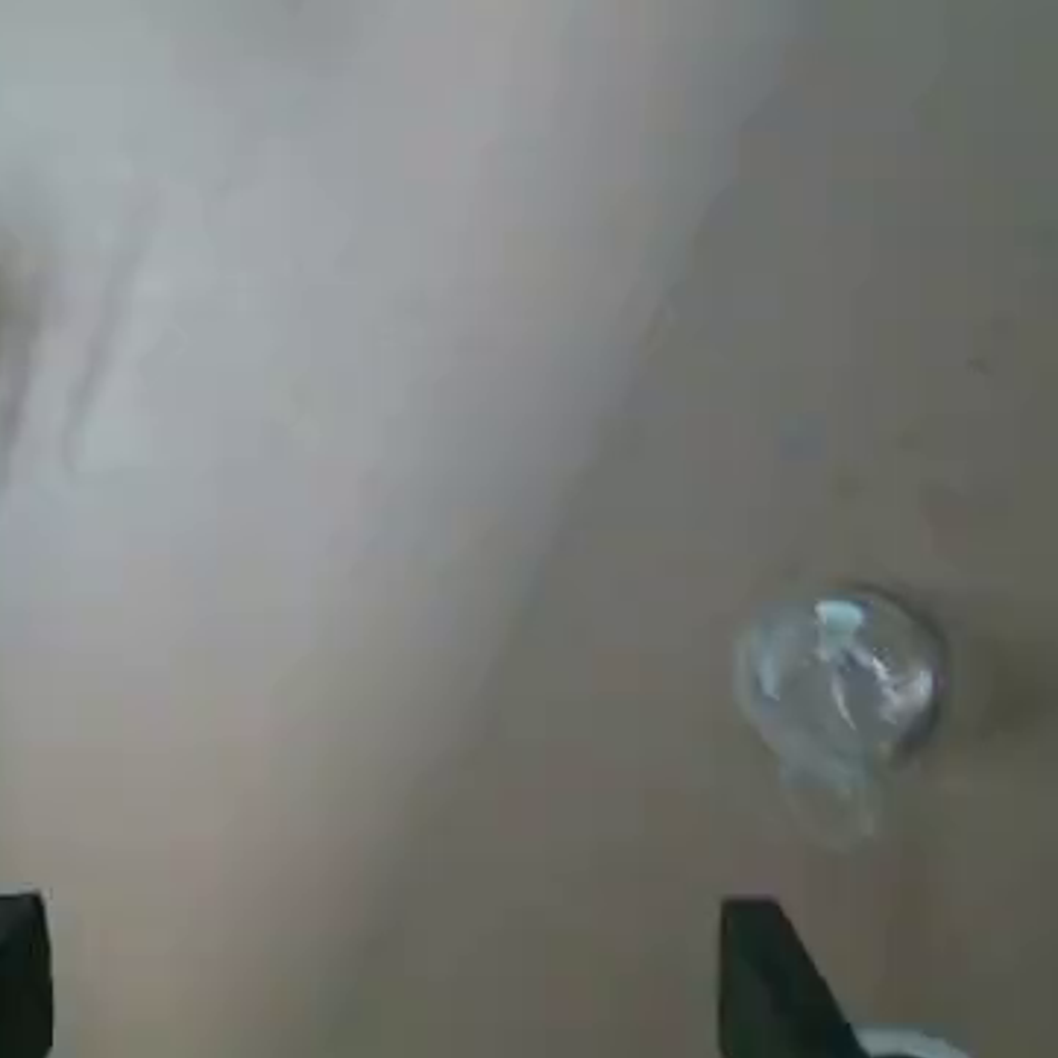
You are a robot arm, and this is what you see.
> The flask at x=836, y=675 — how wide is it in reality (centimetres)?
The flask at x=836, y=675: about 9.0 cm.
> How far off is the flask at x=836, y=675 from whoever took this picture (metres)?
About 0.521 m from the camera.
